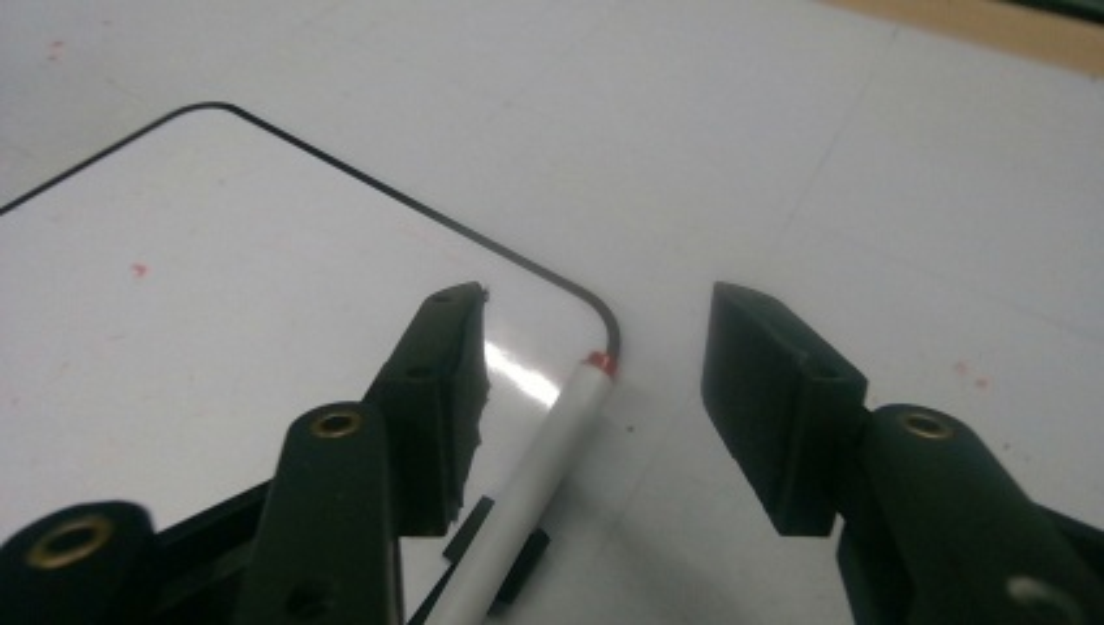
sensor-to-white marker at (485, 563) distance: 123 millimeters
